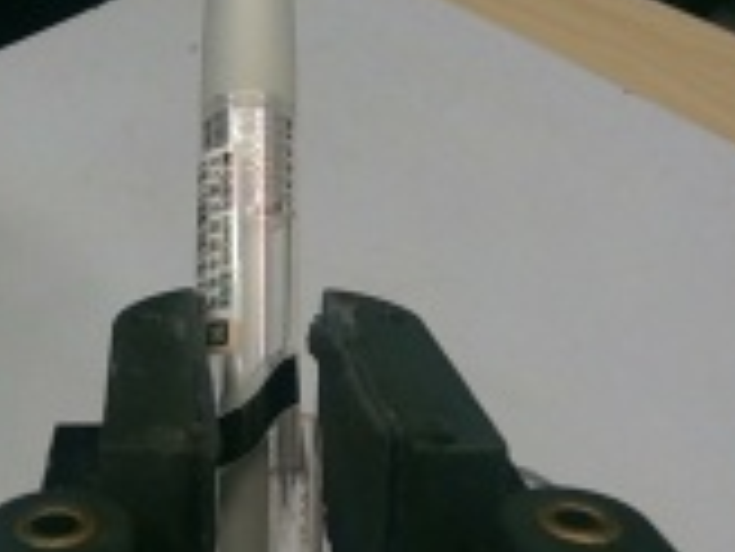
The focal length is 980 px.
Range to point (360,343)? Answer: 8.9 cm
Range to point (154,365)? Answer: 8.1 cm
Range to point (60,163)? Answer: 36.4 cm
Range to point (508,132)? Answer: 38.7 cm
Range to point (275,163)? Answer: 9.1 cm
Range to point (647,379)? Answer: 30.4 cm
